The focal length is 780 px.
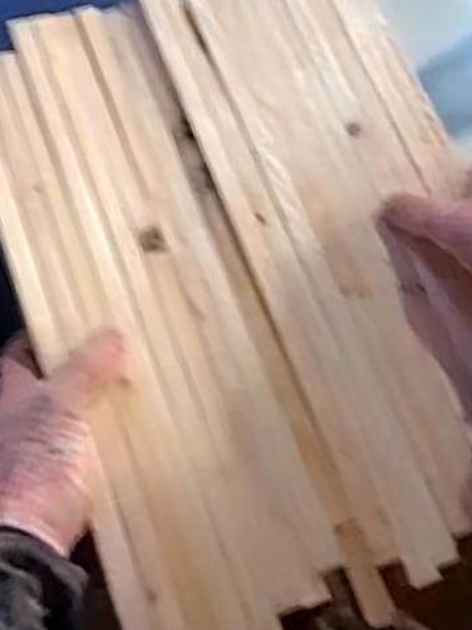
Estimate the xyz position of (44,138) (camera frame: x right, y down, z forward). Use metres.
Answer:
(-0.150, -0.139, 0.597)

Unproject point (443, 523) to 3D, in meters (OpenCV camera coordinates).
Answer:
(0.135, 0.134, 0.528)

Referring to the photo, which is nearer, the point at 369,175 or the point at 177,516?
the point at 177,516

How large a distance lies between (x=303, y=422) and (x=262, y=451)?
3.4 cm

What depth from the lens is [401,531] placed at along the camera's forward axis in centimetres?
52.7

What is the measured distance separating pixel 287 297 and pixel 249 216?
69 millimetres

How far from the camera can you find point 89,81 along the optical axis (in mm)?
620

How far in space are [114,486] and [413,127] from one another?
346 mm

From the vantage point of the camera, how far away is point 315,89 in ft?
2.006

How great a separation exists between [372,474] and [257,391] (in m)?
0.094

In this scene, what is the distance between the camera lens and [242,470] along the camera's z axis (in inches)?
21.05

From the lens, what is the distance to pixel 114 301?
22.02 inches

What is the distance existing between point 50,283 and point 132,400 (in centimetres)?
10.3

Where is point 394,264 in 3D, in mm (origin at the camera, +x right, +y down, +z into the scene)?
(116, -38, 575)

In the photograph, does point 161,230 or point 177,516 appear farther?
point 161,230

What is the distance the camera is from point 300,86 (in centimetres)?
61.2

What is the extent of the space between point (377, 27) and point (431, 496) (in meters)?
0.367

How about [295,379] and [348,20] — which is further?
[348,20]

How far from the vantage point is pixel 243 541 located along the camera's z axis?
1.704 ft

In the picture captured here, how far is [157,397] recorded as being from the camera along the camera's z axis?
542 millimetres

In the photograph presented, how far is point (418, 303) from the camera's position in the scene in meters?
0.567
